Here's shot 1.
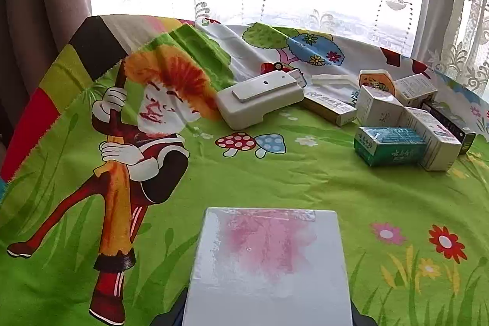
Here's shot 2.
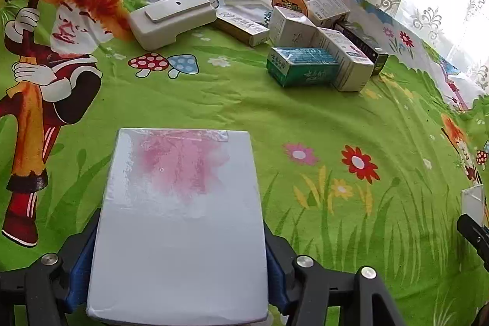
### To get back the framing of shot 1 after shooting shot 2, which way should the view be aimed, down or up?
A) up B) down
A

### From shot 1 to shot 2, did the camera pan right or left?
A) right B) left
A

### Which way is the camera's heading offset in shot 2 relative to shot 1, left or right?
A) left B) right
B

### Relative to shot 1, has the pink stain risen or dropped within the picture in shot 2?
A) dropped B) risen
B

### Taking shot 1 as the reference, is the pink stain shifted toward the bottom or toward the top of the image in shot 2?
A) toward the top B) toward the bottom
A

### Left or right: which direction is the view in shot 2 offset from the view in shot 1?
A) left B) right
B

